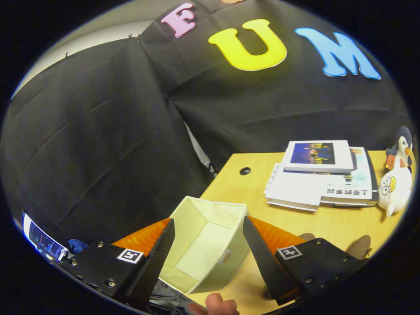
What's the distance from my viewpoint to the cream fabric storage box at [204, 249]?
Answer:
approximately 37.1 centimetres
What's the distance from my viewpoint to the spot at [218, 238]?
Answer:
approximately 39.6 centimetres
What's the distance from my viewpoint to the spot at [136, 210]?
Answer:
approximately 71.6 centimetres
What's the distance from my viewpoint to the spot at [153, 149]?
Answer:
approximately 80.6 centimetres
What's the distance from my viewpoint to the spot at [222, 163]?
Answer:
approximately 108.7 centimetres
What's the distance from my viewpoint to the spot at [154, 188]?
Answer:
approximately 81.0 centimetres
